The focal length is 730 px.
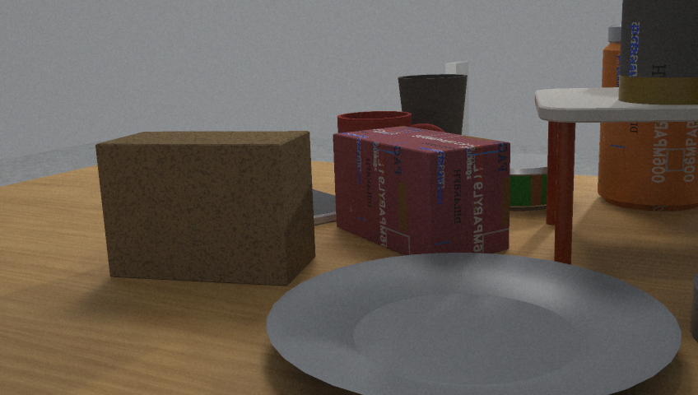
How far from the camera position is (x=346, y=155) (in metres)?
0.530

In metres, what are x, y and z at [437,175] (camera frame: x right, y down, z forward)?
(0.054, -0.013, 0.446)

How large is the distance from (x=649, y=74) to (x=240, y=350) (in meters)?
0.268

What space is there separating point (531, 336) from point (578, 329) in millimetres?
24

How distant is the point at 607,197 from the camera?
0.597 m

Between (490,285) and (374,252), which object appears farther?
(374,252)

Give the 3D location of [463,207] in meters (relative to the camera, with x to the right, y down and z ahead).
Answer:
(0.072, 0.007, 0.461)

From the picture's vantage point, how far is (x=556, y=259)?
434 millimetres

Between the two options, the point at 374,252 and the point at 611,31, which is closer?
the point at 374,252

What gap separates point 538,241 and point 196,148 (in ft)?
0.795

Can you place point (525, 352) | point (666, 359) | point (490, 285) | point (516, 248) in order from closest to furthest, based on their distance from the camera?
point (666, 359) < point (525, 352) < point (490, 285) < point (516, 248)

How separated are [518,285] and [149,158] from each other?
227 mm

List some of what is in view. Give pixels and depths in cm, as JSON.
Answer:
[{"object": "plate", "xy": [472, 327], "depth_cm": 35.1}, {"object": "box", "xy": [208, 206], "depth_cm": 43.2}]

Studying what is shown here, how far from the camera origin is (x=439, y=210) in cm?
45.2

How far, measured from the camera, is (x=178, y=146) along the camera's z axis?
0.428m

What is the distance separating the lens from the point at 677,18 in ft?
1.283

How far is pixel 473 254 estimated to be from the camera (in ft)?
1.408

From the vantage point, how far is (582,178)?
2.332 feet
